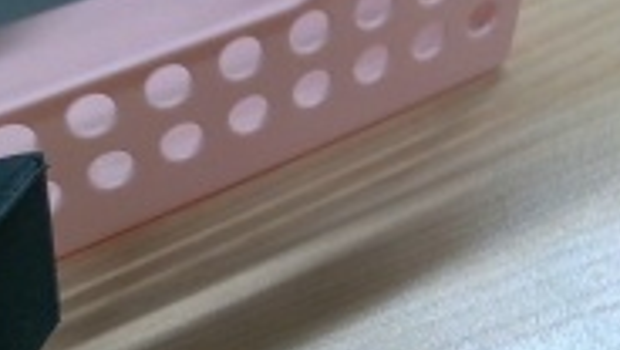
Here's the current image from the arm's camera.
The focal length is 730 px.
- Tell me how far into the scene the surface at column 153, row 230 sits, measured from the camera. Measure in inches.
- 6.4 in
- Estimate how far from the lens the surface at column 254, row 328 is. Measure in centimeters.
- 14.7 cm
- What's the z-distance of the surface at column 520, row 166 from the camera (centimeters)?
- 17.0 cm
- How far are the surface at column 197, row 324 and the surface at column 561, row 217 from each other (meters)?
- 0.081 m
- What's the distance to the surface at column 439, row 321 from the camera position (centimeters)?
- 14.6 cm
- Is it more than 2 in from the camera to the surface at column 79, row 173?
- yes
